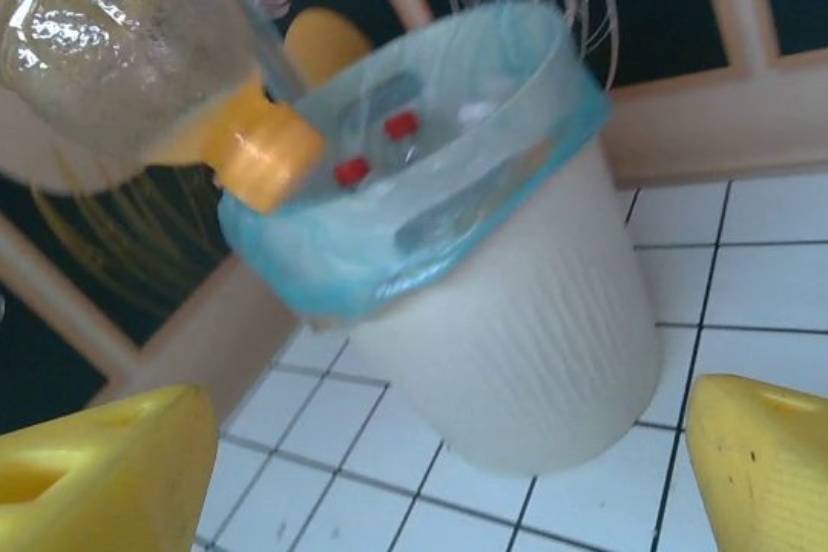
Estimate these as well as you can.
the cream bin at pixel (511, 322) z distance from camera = 14.8 inches
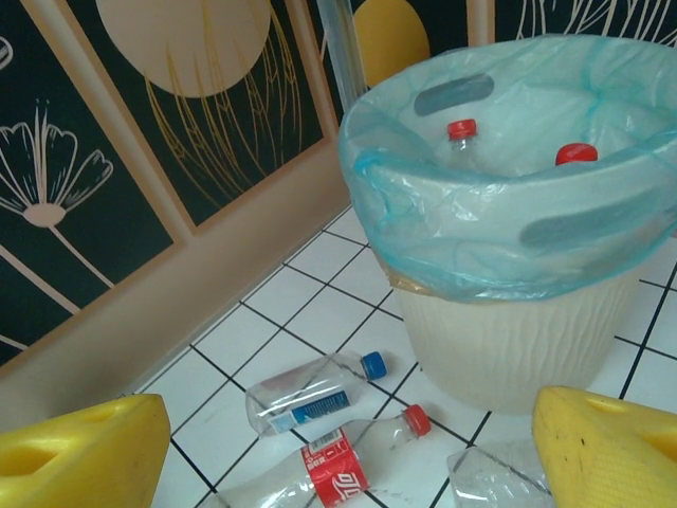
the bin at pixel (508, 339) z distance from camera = 13.2 inches
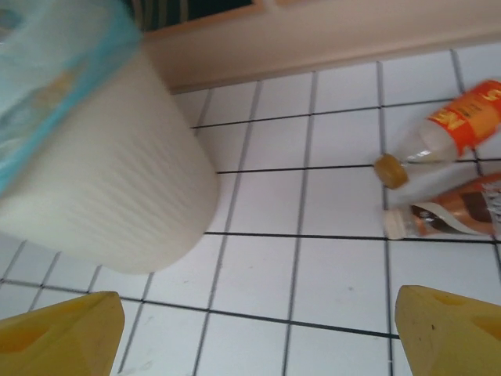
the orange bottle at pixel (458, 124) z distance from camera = 12.6 inches
